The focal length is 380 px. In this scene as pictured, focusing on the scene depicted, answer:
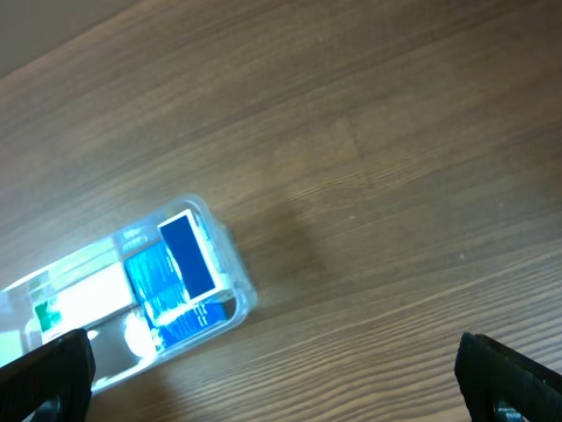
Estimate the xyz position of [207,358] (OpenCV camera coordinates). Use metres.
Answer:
(-0.083, 0.168, 0.434)

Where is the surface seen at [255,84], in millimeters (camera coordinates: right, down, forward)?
(-31, -158, 475)

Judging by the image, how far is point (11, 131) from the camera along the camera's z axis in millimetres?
548

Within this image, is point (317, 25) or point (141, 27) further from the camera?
point (141, 27)

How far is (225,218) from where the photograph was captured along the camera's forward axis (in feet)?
1.495

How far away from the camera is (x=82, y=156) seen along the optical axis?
51.4cm

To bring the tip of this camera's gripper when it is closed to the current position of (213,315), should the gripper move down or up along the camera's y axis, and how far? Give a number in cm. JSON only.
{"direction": "down", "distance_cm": 7.5}

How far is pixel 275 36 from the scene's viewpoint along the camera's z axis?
480 millimetres

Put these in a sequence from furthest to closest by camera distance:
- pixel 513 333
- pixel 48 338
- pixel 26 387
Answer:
pixel 48 338 → pixel 513 333 → pixel 26 387

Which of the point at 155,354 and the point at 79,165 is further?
the point at 79,165

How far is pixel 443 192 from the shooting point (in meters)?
0.407

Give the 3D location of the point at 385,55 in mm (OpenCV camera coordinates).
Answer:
(124, -183, 445)

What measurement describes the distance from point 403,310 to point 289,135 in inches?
9.23

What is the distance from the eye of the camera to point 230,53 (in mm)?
491

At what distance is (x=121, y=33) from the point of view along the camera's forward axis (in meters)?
0.533

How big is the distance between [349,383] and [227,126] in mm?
328

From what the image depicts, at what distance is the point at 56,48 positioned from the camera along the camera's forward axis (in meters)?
0.554

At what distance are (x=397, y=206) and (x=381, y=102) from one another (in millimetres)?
123

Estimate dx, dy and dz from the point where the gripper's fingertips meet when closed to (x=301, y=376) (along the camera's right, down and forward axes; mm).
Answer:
(21, 144, 314)

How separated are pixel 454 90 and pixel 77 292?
0.491 m

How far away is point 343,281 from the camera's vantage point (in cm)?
41.5

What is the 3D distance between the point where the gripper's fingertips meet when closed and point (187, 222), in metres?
0.262

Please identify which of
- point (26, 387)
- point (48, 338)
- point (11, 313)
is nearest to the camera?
point (26, 387)

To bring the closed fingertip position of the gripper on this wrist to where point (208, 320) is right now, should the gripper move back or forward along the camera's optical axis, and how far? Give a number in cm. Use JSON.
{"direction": "forward", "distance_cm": 30.4}

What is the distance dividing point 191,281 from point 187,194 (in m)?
0.165

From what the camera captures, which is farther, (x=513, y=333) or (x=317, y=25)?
(x=317, y=25)

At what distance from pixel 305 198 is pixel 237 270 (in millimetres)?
114
